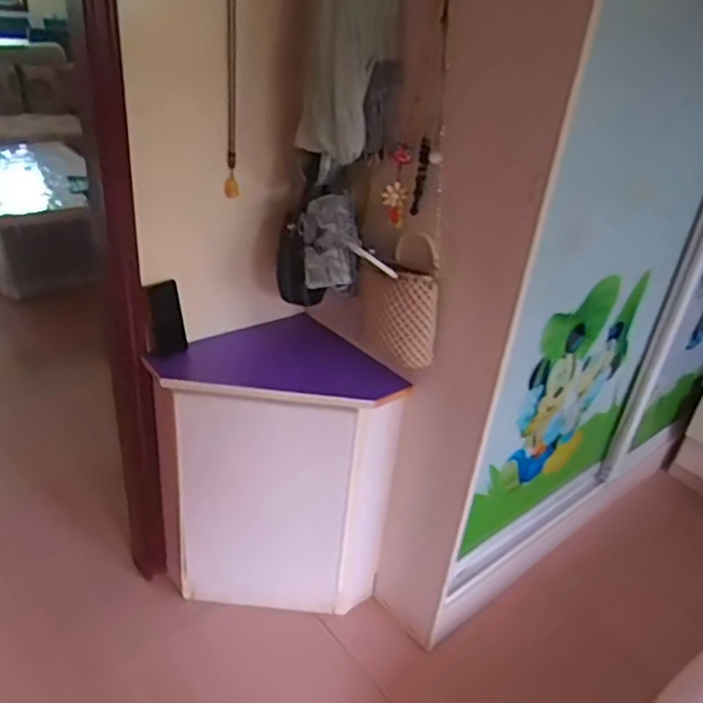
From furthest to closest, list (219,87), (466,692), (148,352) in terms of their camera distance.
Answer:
1. (466,692)
2. (148,352)
3. (219,87)

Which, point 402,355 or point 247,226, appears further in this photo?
point 247,226

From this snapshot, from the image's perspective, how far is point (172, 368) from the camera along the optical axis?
1303mm

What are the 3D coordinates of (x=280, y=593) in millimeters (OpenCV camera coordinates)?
(-182, 623, 1558)

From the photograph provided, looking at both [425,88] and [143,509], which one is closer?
[425,88]

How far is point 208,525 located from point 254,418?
34.8cm

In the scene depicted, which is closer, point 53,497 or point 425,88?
point 425,88

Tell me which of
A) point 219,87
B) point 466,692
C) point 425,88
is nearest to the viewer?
point 425,88

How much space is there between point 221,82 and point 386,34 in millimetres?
321

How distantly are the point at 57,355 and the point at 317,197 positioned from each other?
1.555 metres

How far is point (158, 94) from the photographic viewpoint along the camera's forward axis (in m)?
1.147

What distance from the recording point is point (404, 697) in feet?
4.674

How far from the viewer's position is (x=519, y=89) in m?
0.946

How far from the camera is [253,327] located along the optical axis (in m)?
1.411

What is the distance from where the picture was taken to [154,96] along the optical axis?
114.8 centimetres

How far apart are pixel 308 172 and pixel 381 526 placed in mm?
908

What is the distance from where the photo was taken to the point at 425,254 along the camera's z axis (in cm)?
116.7

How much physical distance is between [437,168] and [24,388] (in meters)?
1.804

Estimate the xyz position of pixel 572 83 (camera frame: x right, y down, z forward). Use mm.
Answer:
(309, -375, 847)

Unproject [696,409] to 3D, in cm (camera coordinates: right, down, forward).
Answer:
(105.8, 17.9, 185.7)

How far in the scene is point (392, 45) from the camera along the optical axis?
1028 mm

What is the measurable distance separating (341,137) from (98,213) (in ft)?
1.659

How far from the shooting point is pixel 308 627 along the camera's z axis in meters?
1.559
